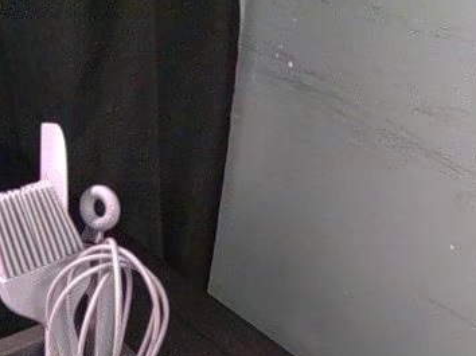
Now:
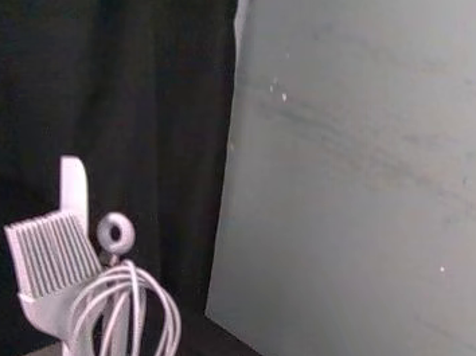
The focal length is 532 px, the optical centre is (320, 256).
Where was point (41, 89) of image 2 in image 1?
[37, 54]
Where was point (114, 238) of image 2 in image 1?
[99, 213]
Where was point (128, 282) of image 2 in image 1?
[110, 262]
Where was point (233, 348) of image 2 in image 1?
[234, 326]
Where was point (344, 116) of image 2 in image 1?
[353, 85]
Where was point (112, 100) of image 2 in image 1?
[111, 67]
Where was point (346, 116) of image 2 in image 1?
[354, 85]
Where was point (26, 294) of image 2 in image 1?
out of view
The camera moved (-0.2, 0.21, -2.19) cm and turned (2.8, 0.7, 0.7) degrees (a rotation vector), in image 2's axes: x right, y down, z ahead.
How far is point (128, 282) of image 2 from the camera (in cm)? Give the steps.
Same point in image 1: (110, 262)
Lens distortion: small
Without the rotation = (110, 262) rotated by (-2.8, -0.7, -0.7) degrees = (102, 291)
Disparity in x = 102 - 128 = -26 px
Pixels from centre = 102 - 320 = -218 px
Depth = (focal length * move right - pixels from centre * move ahead) / disparity = (532 * (-0.2) - (-218) * (-2.19)) / (-26) = (-106.4 - 477.42) / (-26) = -583.82 / (-26) = 22.5 cm
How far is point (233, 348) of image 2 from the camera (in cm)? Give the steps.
Same point in image 1: (234, 326)
Lens distortion: small
Without the rotation = (234, 326) rotated by (-2.8, -0.7, -0.7) degrees = (228, 354)
Disparity in y = 354 - 348 = 6 px, too small to triangulate
Estimated depth ≈ 54.6 cm
